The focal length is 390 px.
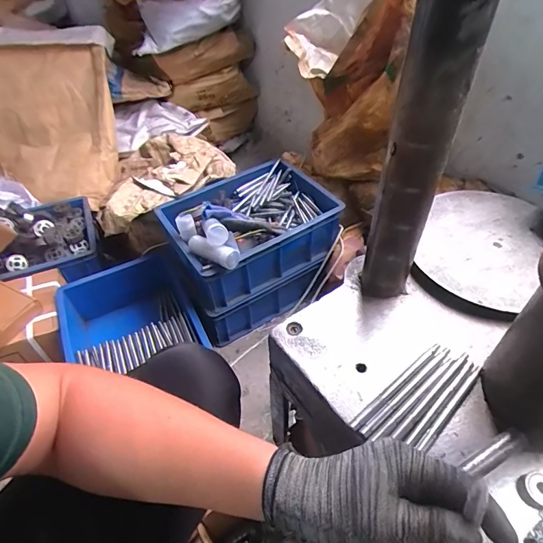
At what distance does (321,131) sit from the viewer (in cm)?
118.3

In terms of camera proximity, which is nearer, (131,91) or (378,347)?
(378,347)

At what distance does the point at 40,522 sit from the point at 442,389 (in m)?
0.510

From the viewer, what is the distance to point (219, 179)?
1055 millimetres

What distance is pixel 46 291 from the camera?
101.0 centimetres

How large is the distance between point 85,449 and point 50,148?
50.26 inches

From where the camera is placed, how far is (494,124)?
93.7 cm

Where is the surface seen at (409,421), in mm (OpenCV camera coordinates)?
(153, 166, 428)

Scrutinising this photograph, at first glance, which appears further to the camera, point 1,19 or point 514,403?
point 1,19

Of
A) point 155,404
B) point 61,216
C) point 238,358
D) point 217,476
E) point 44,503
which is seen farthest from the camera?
point 61,216

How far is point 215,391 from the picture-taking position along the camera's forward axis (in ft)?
1.647

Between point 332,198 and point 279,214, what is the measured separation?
0.151 metres

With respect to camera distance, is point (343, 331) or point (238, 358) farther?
point (238, 358)

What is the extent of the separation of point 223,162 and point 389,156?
2.527 feet

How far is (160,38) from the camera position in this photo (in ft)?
4.131

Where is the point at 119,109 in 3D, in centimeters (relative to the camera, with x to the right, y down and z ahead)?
(-59.7, -63.8, 152.1)

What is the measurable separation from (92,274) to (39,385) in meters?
0.737

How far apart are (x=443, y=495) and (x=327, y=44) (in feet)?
3.629

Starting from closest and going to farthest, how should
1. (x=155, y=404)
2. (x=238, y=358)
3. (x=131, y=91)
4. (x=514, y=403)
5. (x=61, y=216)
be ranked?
(x=155, y=404) → (x=514, y=403) → (x=238, y=358) → (x=61, y=216) → (x=131, y=91)

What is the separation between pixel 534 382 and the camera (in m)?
0.377

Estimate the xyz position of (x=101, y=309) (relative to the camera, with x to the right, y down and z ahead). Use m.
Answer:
(-0.470, 0.105, 1.067)

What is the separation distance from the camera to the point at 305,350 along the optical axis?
0.507 m

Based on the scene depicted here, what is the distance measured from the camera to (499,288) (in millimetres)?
543
